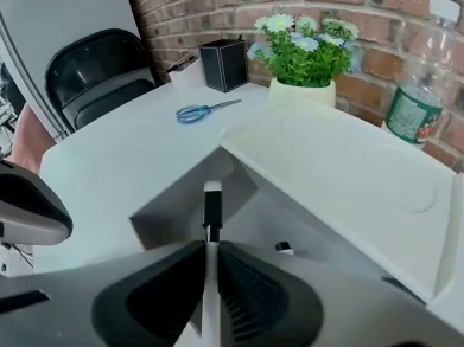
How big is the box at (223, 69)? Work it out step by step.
Real size ≈ 12.7 cm
Edges: (221, 40), (226, 91)
Size in the image = √((226 - 221)² + (91 - 40)²) = 51 px
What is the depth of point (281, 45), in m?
0.23
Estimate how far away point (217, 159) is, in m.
0.21
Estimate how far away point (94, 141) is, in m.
0.40
